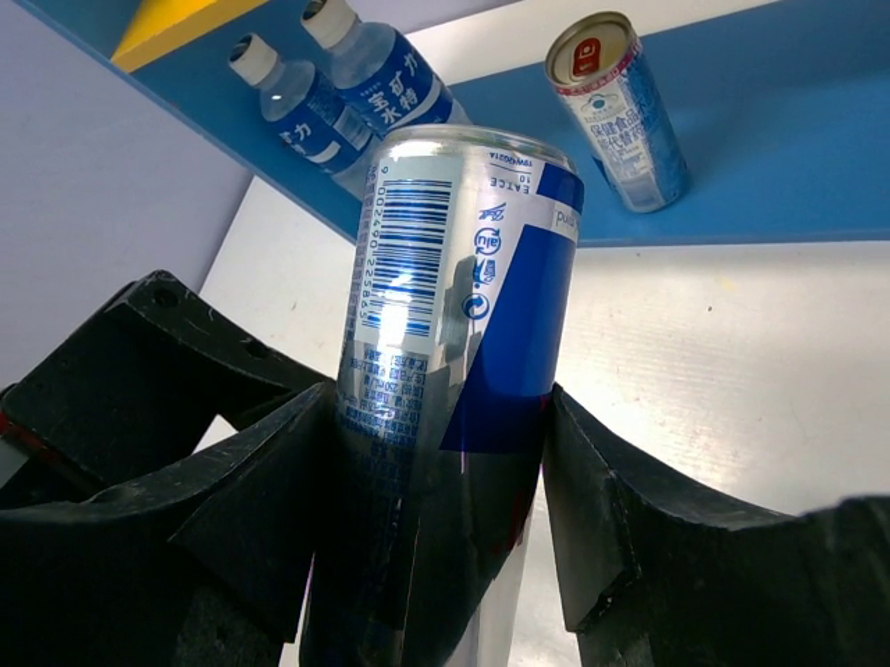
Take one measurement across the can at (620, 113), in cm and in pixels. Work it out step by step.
Physical span ≈ 4.6 cm
Opposite edges: (584, 132), (658, 95)
Apparent span = √((658 - 584)² + (132 - 95)²) = 83 px
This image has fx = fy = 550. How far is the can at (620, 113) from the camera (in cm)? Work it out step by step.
Distance = focal length · physical span / apparent span = 550 · 4.6 / 83 = 30.5 cm
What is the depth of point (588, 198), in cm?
43.4
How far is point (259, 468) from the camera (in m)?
0.092
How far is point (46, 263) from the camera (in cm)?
62.0
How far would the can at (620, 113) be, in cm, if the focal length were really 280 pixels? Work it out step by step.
Distance = focal length · physical span / apparent span = 280 · 4.6 / 83 = 15.5 cm
